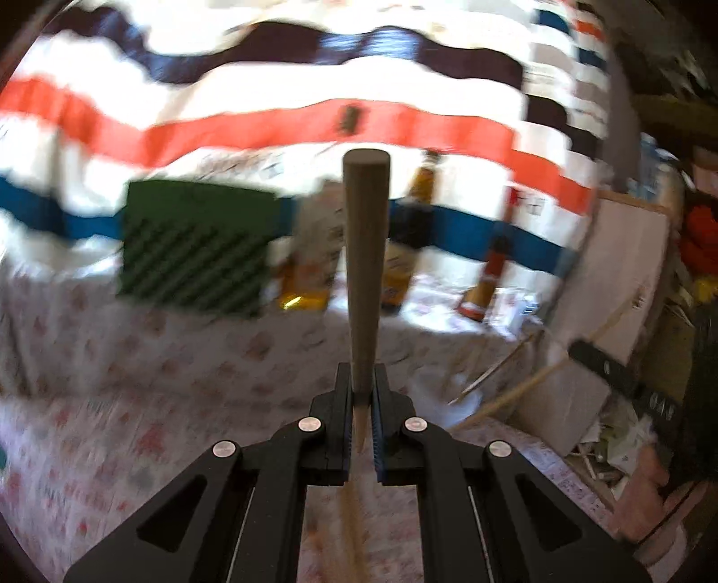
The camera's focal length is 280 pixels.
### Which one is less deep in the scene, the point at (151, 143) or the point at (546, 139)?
the point at (151, 143)

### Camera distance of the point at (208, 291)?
around 25.4 centimetres

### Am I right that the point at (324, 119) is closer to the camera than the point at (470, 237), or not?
yes

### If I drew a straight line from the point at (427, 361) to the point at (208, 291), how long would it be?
around 32.1 centimetres

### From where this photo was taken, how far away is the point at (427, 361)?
around 40.8 centimetres

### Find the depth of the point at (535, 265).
around 43.2 centimetres

